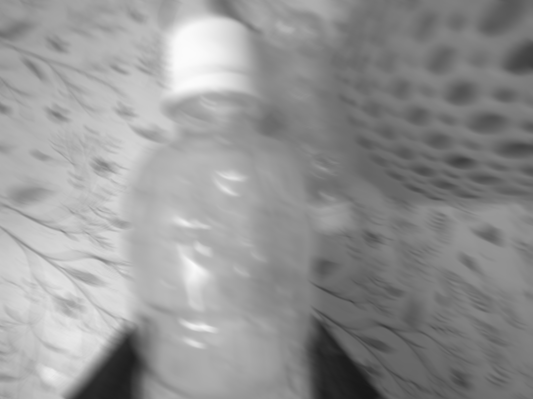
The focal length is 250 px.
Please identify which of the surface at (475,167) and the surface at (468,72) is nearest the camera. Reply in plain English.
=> Between the surface at (475,167) and the surface at (468,72), the one more in the foreground is the surface at (468,72).
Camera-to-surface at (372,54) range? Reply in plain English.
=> In this image, the depth of the surface at (372,54) is roughly 17.8 centimeters.
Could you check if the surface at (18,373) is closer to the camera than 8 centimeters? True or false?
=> False
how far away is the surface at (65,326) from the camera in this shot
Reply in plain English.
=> The camera sees the surface at (65,326) at a depth of 16.7 centimeters.
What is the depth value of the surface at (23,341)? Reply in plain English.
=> The estimated depth of the surface at (23,341) from the camera is 15.8 centimeters.
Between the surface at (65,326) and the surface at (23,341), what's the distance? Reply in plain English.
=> The actual distance between the surface at (65,326) and the surface at (23,341) is close to 2.9 centimeters.
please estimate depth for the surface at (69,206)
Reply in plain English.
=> The depth at the surface at (69,206) is 17.7 centimeters.
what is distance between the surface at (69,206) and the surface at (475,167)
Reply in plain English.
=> Going straight from the surface at (69,206) to the surface at (475,167) covers 28.2 centimeters.
